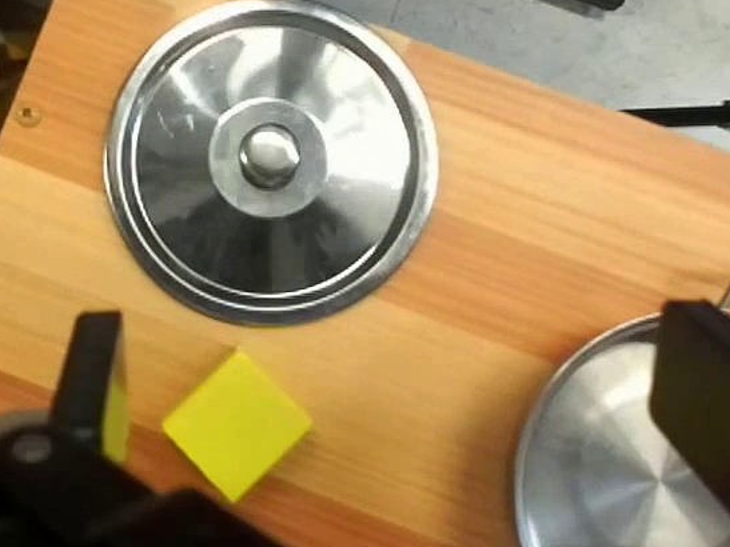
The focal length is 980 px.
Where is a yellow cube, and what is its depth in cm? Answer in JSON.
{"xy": [239, 427], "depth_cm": 29.0}
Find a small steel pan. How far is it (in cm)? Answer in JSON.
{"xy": [614, 447], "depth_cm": 31.1}
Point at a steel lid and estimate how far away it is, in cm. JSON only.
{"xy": [271, 155], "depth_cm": 31.0}
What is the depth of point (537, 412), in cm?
30.8
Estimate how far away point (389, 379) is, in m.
0.31
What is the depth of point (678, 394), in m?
0.15
